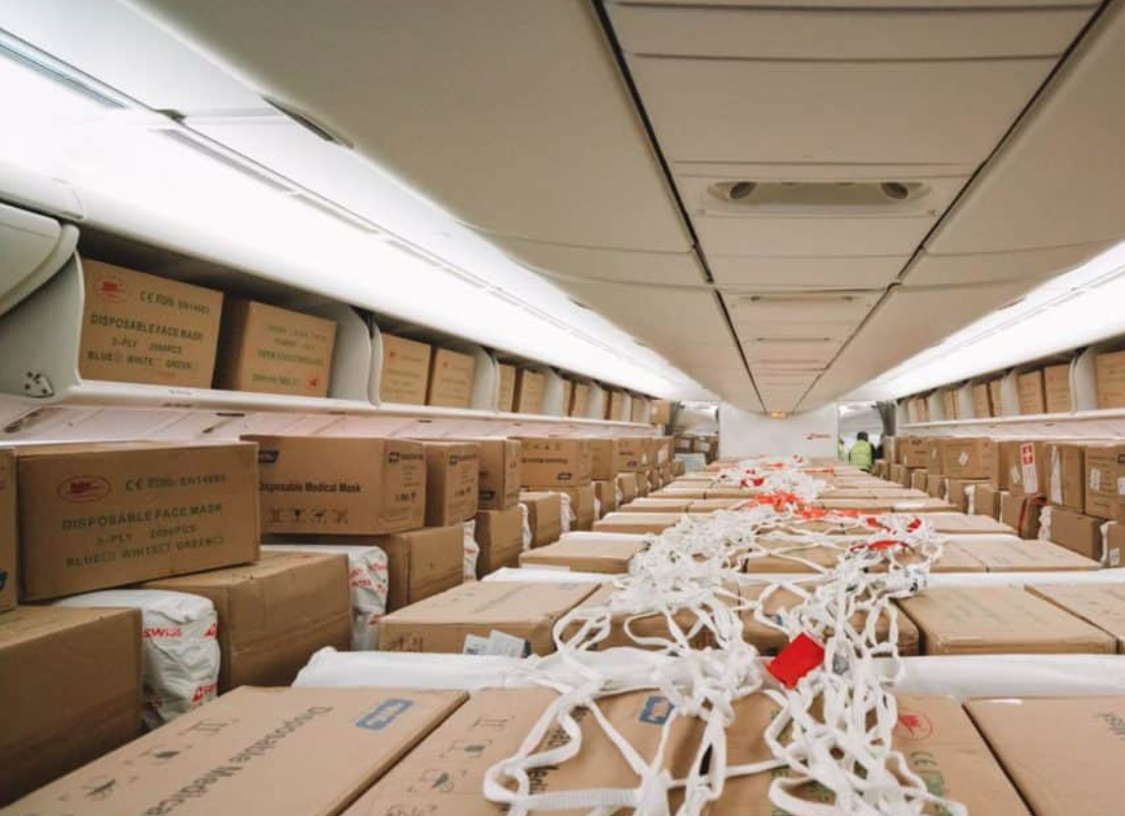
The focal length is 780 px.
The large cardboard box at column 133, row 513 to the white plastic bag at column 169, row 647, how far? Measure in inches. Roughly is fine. 14
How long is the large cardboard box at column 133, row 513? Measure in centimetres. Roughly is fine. 53
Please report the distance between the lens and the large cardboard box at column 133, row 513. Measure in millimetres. 1737
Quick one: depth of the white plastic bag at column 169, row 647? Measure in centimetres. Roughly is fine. 153
